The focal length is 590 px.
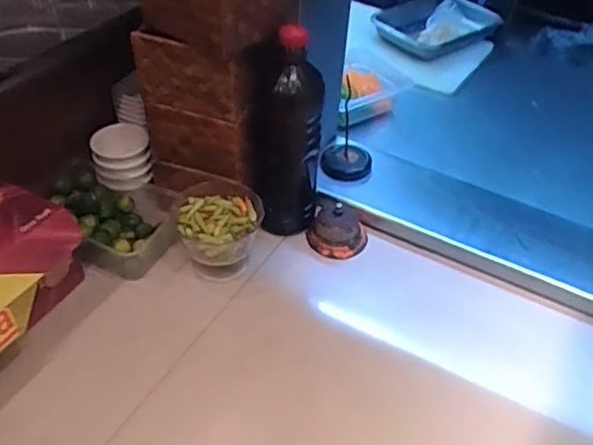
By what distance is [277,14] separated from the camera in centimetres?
61.8

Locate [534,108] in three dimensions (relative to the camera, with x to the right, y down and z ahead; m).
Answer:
(0.433, -0.207, 1.072)

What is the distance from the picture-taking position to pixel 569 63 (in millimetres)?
1829

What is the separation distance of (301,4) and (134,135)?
26.1cm

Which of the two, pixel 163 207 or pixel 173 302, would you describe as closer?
pixel 173 302

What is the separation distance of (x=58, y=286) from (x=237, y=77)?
0.291 metres

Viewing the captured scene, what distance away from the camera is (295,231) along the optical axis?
2.478 feet

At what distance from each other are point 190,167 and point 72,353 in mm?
243

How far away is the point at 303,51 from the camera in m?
0.624

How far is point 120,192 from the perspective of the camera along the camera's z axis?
0.745 meters

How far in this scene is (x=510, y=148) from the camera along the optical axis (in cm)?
100.8

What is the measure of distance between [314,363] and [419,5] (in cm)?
102.5

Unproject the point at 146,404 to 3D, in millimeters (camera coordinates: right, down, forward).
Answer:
(-150, 182, 589)

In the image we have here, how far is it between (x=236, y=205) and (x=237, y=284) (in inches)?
3.70

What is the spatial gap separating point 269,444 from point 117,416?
6.00 inches

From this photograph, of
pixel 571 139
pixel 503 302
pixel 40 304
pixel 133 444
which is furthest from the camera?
pixel 571 139

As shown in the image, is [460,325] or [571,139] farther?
[571,139]

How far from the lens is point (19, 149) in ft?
2.389

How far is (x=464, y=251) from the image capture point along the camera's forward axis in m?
0.703

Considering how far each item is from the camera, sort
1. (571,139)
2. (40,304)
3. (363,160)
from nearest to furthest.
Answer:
1. (40,304)
2. (363,160)
3. (571,139)

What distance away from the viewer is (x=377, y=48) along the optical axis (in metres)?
1.178

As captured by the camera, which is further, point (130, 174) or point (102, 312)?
point (130, 174)

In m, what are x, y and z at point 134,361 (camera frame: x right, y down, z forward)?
(-0.169, 0.145, 0.614)
